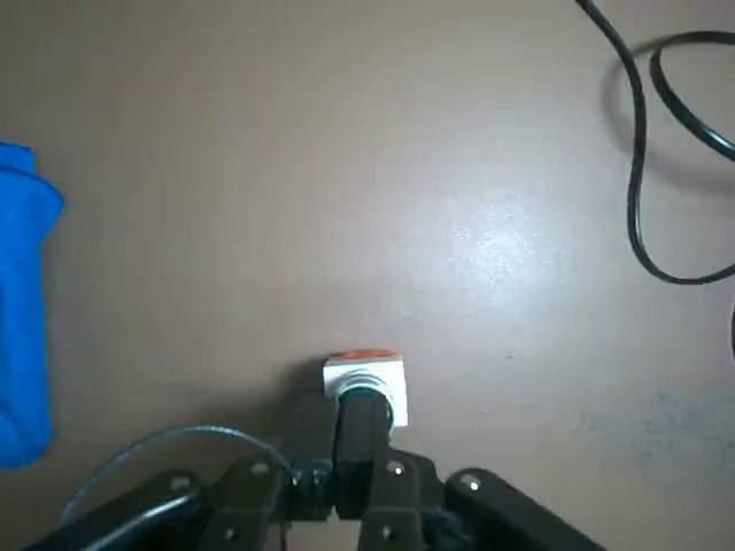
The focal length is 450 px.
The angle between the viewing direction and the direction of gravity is 2 deg.
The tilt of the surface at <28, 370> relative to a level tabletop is 75 deg.
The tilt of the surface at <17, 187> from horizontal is 36 deg.
